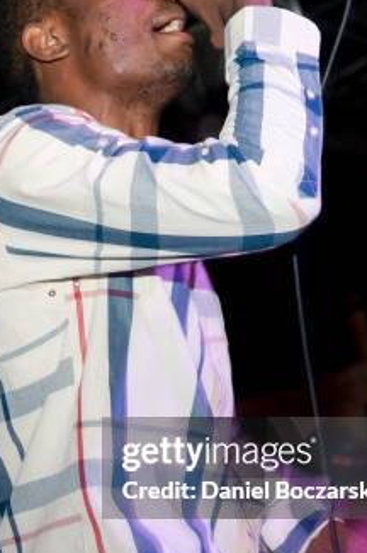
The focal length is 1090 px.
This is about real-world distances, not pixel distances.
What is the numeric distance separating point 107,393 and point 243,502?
9.9 inches

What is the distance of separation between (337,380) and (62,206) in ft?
24.1

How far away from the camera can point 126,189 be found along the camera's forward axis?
1277mm

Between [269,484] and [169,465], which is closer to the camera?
[169,465]

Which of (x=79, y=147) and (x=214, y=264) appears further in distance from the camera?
(x=214, y=264)

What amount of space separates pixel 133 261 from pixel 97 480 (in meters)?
0.26

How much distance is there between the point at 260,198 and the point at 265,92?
0.50 ft

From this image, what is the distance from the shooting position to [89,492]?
121cm

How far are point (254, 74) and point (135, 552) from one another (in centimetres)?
59

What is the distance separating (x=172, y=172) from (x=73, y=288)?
19cm

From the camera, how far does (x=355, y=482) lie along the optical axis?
1740mm

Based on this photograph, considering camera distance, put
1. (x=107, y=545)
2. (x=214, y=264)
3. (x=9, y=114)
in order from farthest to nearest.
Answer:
(x=214, y=264)
(x=9, y=114)
(x=107, y=545)

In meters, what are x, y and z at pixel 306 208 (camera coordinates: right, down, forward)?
(0.15, -0.08, 1.29)

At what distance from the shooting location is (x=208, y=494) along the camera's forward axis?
1.27m

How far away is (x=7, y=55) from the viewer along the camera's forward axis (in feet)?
6.01

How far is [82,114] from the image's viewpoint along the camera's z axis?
1462 mm

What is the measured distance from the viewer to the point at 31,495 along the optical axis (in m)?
1.26

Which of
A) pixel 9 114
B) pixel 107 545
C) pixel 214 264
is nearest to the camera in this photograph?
pixel 107 545

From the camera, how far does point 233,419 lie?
4.49ft

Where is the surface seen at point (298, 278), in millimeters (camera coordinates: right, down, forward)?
(173, 3, 1653)

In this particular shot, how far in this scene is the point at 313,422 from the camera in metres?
1.62

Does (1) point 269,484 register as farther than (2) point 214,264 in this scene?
No

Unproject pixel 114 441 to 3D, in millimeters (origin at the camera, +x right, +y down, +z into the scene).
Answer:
(-78, 186, 1233)
